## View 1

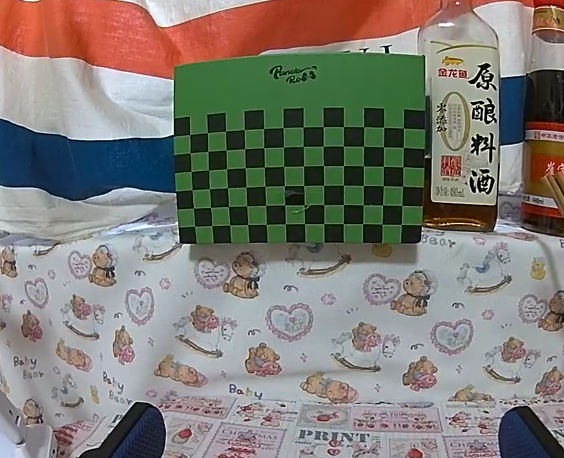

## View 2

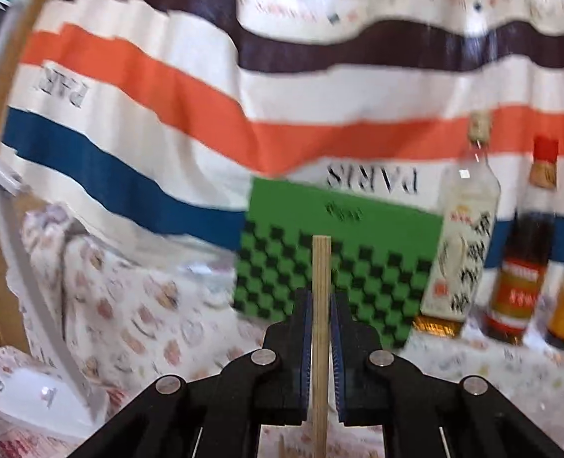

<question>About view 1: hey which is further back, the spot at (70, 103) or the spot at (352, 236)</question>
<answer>the spot at (70, 103)</answer>
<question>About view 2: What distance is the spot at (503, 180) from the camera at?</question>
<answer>28.6 centimetres</answer>
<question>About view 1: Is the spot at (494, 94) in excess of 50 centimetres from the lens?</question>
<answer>no</answer>
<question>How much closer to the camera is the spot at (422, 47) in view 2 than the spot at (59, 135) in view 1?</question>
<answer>4.3 centimetres</answer>
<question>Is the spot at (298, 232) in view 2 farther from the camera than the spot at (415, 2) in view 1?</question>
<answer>no</answer>
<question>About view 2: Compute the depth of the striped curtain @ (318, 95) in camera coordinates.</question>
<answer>31.1 centimetres</answer>
